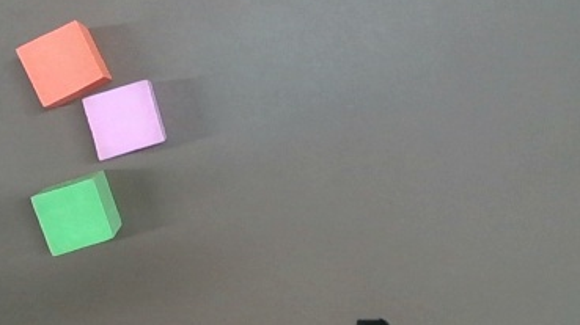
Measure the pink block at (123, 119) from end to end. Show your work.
True span ≈ 6.3 cm
Edges: (91, 129), (158, 110)
Span in pixels = √((158 − 91)² + (129 − 110)²) = 70 px
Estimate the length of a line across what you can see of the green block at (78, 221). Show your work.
True span ≈ 6.1 cm
Edges: (66, 183), (87, 246)
Span in pixels = √((87 − 66)² + (246 − 183)²) = 66 px
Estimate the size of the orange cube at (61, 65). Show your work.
True span ≈ 6.8 cm
Edges: (30, 81), (96, 49)
Span in pixels = √((96 − 30)² + (81 − 49)²) = 73 px
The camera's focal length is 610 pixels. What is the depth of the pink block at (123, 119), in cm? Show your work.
Distance from the camera = focal length × true span ÷ span in pixels = 610 × 6.3 ÷ 70 = 54.9 cm
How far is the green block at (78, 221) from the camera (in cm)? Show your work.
Distance from the camera = focal length × true span ÷ span in pixels = 610 × 6.1 ÷ 66 = 56.4 cm
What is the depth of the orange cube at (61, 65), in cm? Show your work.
Distance from the camera = focal length × true span ÷ span in pixels = 610 × 6.8 ÷ 73 = 56.8 cm
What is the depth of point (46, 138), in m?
0.616
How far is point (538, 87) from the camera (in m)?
0.619
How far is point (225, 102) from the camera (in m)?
0.617
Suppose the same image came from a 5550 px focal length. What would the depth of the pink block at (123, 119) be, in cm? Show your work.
Distance from the camera = focal length × true span ÷ span in pixels = 5550 × 6.3 ÷ 70 = 499.5 cm
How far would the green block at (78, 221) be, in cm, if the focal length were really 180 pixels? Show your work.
Distance from the camera = focal length × true span ÷ span in pixels = 180 × 6.1 ÷ 66 = 16.6 cm
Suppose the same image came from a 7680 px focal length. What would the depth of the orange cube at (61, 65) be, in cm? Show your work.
Distance from the camera = focal length × true span ÷ span in pixels = 7680 × 6.8 ÷ 73 = 715.4 cm
